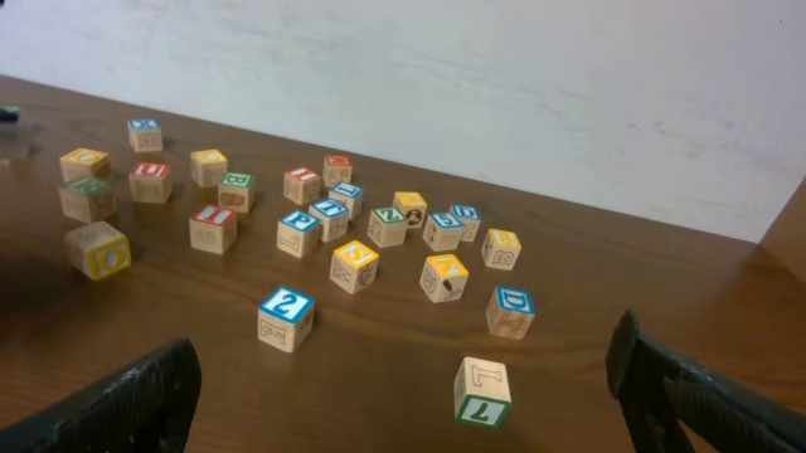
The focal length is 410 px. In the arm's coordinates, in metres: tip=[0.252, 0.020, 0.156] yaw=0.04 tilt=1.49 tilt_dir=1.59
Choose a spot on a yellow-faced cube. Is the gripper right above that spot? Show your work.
Yellow-faced cube: at (98, 253)
Going straight down, the gripper lands: below the picture
Error right in the picture ≈ -0.204 m
Error up in the picture ≈ 0.185 m
Picture right, in the arm's axes = (cos(yaw), sin(yaw)) = (cos(0.04), sin(0.04)) = (0.999, 0.040)
Picture up, in the arm's axes = (-sin(yaw), cos(yaw)) = (-0.040, 0.999)
Move = error right * picture right + error up * picture up = -0.204 * (0.999, 0.040) + 0.185 * (-0.040, 0.999) = (-0.211, 0.177) m
New position = tip + move = (0.252, 0.020) + (-0.211, 0.177) = (0.041, 0.197) m
Distance to move = sqrt((-0.211)^2 + 0.177^2) = 0.275 m
Lined up (within 0.02 m)? 0.275 >= 0.02, so no
